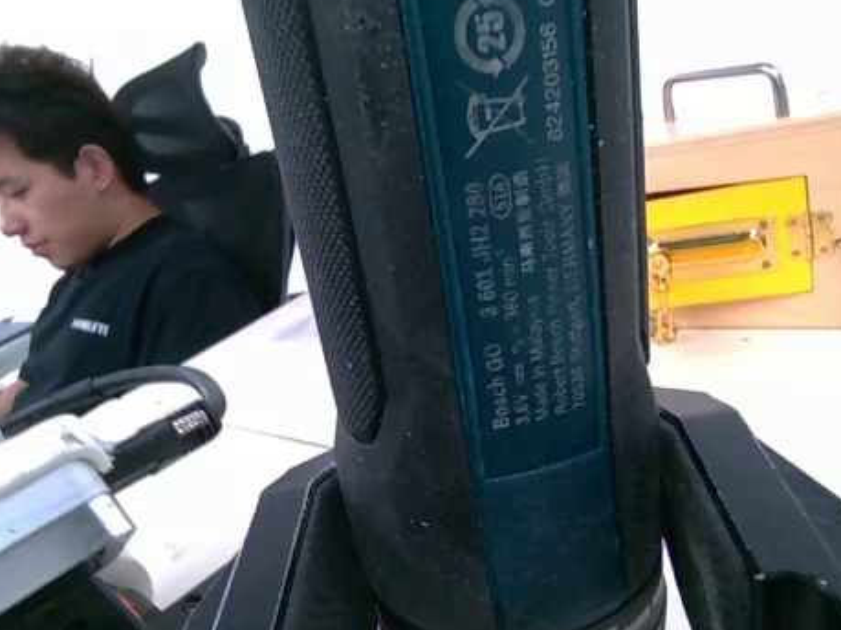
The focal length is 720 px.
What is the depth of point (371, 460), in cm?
7.3
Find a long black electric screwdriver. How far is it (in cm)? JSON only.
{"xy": [453, 108], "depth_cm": 5.8}
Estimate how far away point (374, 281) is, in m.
0.063
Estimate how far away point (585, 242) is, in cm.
6.4
